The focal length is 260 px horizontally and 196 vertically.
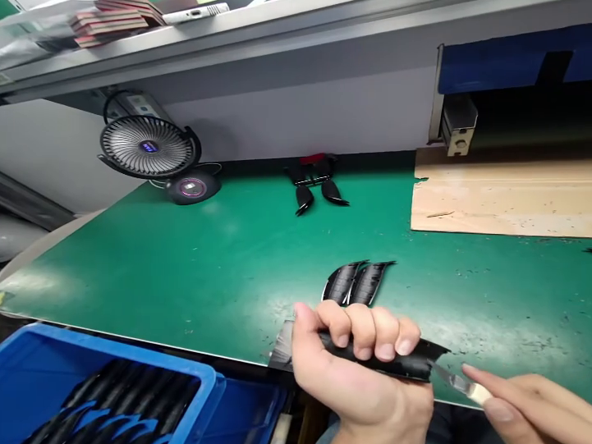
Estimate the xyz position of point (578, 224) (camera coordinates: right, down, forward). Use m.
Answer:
(0.438, 0.005, 0.348)

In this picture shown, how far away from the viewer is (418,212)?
45.2cm

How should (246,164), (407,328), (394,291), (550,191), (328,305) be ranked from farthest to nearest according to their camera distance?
(246,164), (550,191), (394,291), (328,305), (407,328)

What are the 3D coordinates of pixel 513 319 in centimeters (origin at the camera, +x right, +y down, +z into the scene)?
(26.4, 15.7, 28.8)

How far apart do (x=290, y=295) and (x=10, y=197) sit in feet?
7.298

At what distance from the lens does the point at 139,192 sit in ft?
2.771

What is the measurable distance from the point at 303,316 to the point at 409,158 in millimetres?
577

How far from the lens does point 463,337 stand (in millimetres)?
289

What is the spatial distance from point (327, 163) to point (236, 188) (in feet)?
0.855

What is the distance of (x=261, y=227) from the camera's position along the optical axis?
22.15 inches

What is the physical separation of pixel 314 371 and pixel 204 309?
0.316m

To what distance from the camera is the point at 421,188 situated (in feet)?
1.670

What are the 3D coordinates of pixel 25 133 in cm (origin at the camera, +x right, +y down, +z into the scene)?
(-157.0, -69.2, 175.1)

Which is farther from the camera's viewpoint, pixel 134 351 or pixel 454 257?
pixel 134 351

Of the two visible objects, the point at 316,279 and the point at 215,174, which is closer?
the point at 316,279

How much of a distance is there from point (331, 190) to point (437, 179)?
229mm

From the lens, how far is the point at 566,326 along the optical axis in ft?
0.875

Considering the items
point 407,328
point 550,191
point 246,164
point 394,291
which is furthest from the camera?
point 246,164

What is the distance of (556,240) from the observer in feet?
1.133

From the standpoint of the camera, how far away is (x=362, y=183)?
1.882 ft

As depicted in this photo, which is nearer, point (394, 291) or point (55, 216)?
point (394, 291)

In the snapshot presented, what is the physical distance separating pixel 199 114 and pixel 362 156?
471mm

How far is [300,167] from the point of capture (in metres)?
0.697
